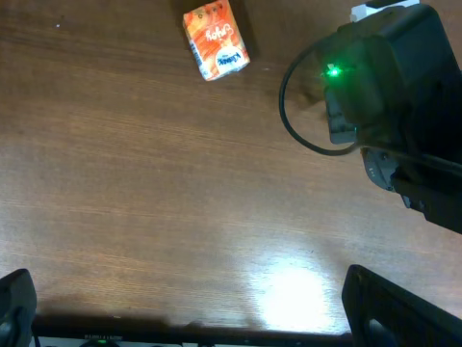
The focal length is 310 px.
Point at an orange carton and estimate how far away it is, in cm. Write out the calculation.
Location: (211, 27)
Opposite edges: (191, 49), (238, 31)
Size in pixels = √((238 − 191)² + (49 − 31)²) = 50 px
Actual size ≈ 5.5 cm
Depth = focal length × actual size / size in pixels = 310 × 5.5 / 50 = 34.1 cm
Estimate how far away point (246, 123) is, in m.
0.389
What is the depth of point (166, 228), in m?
0.390
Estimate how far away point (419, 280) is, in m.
0.459
